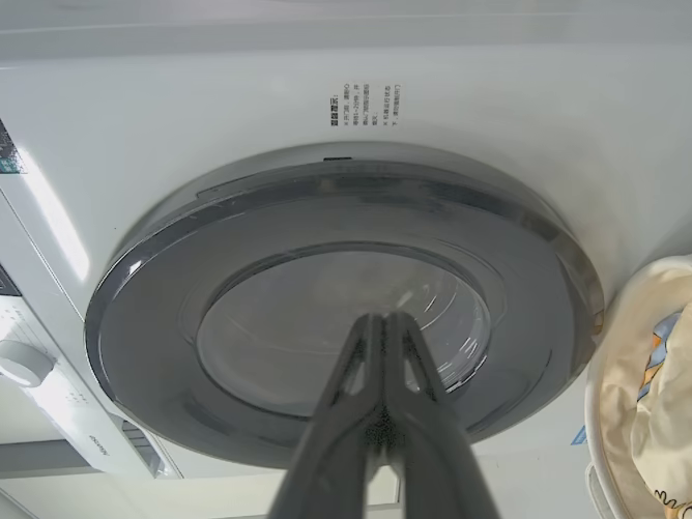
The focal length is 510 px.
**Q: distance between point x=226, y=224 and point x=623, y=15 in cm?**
31.8 centimetres

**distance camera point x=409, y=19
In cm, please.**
34.4 centimetres

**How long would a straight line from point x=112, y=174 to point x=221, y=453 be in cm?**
37.1 centimetres

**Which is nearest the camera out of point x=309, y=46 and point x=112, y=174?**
point x=309, y=46

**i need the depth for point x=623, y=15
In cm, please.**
34.4 centimetres

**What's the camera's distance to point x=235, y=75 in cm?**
33.2 centimetres

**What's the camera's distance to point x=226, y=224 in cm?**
36.2 centimetres

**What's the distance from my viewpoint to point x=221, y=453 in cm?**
61.1 centimetres

